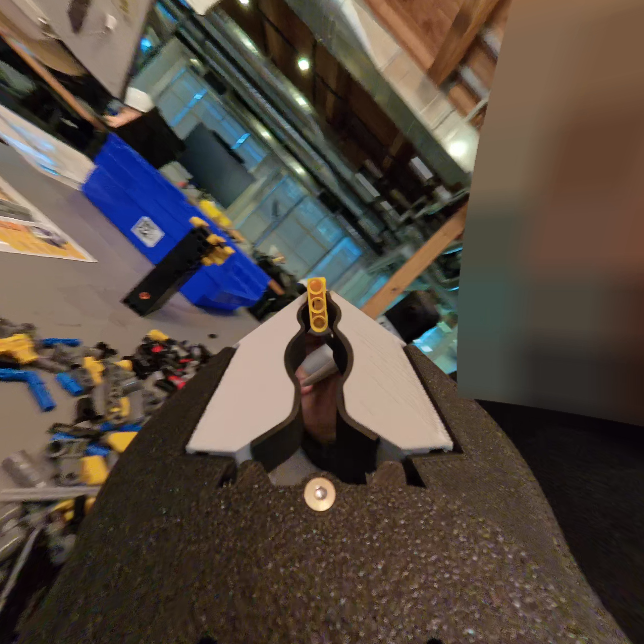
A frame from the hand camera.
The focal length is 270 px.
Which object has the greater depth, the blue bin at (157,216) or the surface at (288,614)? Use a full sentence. Between the blue bin at (157,216) and the surface at (288,614), the one lying at greater depth is the blue bin at (157,216).
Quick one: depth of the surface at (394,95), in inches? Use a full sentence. The distance from the camera to the surface at (394,95) is 92.0 inches.
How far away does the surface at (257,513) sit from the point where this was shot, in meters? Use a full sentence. From the viewpoint of this photo, the surface at (257,513) is 0.049 meters away.
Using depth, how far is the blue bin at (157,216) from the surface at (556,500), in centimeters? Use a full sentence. The distance separating the blue bin at (157,216) and the surface at (556,500) is roughly 56.5 centimeters.
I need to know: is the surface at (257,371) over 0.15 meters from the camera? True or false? False
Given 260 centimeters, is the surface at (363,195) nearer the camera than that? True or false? False
